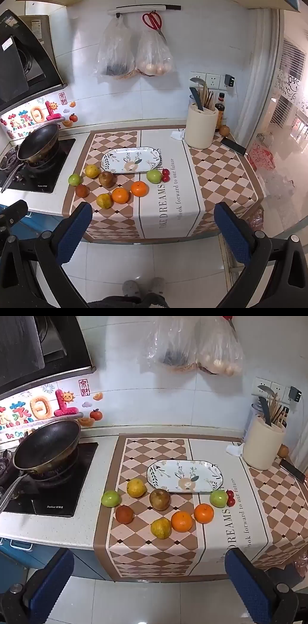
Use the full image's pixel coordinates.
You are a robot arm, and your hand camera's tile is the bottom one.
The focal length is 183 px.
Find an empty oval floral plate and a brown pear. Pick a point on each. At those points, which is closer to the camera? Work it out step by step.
Empty oval floral plate: pixel (184, 475), depth ≈ 66.1 cm
Brown pear: pixel (159, 499), depth ≈ 54.7 cm
Compare the depths: 54.7 < 66.1
Answer: brown pear
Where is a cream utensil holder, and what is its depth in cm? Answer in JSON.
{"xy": [262, 449], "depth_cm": 61.3}
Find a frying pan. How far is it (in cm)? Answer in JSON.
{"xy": [46, 448], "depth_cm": 70.2}
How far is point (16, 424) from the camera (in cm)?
76.3
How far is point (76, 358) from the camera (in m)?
0.470
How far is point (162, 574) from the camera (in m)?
0.681
